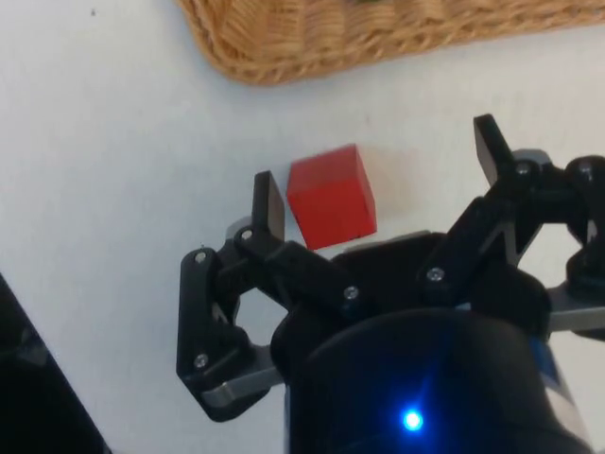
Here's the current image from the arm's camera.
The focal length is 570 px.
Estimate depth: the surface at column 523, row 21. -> About 29.8 centimetres.
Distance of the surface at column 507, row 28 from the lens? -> About 30.0 centimetres.
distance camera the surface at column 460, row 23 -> About 30.0 centimetres.
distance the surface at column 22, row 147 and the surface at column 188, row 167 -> About 12.2 centimetres.
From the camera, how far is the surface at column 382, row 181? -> About 41.9 centimetres.
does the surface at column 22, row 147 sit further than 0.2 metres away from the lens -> Yes.
